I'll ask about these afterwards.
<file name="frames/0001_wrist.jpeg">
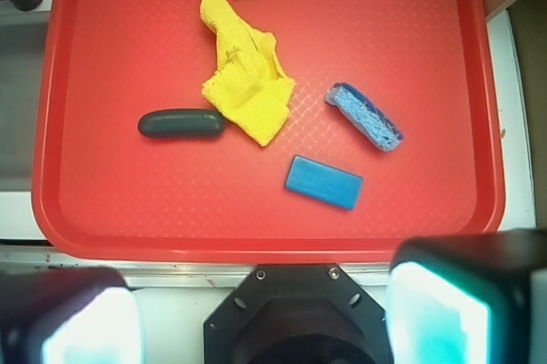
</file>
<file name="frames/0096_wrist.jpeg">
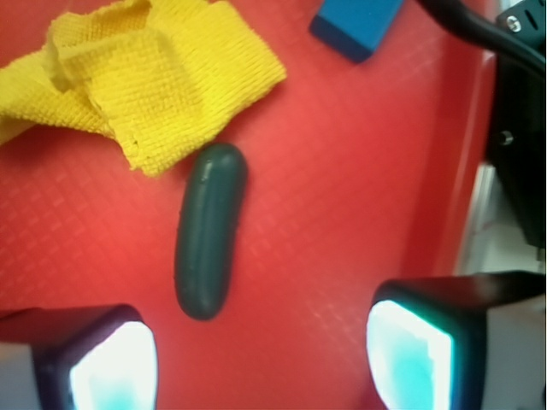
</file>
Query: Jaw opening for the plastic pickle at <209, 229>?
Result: The plastic pickle at <209, 229>: about 2.3 centimetres.
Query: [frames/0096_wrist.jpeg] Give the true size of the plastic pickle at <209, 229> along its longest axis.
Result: Somewhere around 7.5 centimetres.
